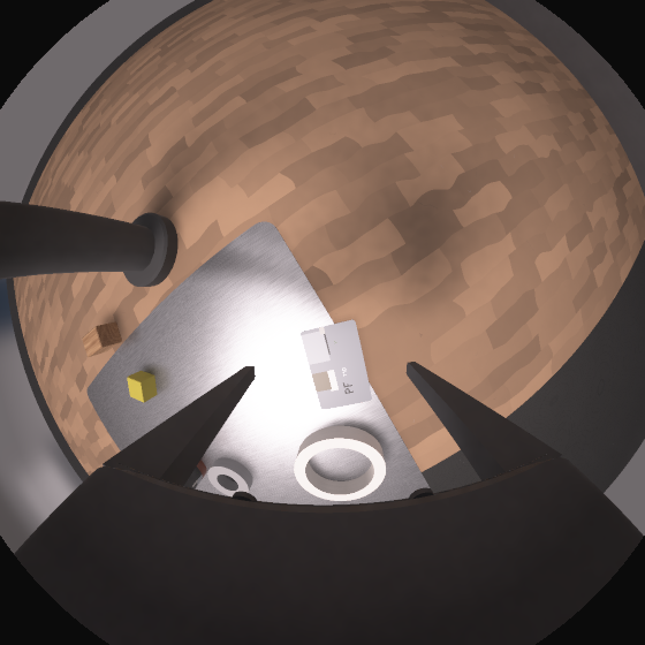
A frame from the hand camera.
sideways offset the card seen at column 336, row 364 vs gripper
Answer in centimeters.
Right: 0.7 cm

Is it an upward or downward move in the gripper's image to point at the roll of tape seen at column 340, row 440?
Down

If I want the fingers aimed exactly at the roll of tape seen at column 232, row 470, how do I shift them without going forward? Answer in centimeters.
Left: 12.0 cm / down: 17.0 cm

